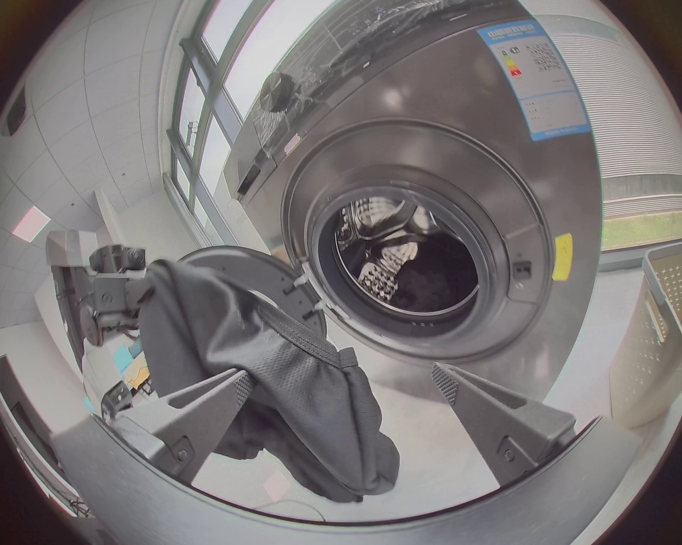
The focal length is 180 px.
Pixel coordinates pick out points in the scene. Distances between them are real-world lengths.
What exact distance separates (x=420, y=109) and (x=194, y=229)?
12.908 ft

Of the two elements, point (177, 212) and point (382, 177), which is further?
point (177, 212)

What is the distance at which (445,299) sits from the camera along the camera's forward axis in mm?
365

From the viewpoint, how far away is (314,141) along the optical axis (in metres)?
0.207

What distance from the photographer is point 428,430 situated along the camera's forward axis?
1.277 feet

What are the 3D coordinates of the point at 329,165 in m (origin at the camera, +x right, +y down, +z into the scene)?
(-0.016, -0.141, 0.224)

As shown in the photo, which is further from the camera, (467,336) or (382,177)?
(467,336)

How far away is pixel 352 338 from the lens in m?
0.480

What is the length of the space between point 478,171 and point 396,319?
342mm

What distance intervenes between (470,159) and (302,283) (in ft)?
1.198

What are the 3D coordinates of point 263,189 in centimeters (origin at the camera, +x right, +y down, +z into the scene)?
(-15.0, -16.0, 32.0)

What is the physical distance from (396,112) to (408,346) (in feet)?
1.302

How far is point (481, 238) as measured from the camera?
0.568ft

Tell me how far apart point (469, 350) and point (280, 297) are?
387 mm

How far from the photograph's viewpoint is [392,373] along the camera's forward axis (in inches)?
18.78

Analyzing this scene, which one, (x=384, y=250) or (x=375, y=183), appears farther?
(x=384, y=250)

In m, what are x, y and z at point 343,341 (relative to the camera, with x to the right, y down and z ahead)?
(0.005, 0.207, 0.532)

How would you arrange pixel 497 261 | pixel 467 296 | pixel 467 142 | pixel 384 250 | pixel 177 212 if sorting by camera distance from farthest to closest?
pixel 177 212 > pixel 384 250 > pixel 467 296 > pixel 497 261 > pixel 467 142

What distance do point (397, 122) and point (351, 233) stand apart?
0.488 metres

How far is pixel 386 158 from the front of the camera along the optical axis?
181 millimetres

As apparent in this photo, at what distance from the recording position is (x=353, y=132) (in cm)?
17.7

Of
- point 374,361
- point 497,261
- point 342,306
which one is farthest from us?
point 374,361

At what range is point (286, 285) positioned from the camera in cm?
38.7
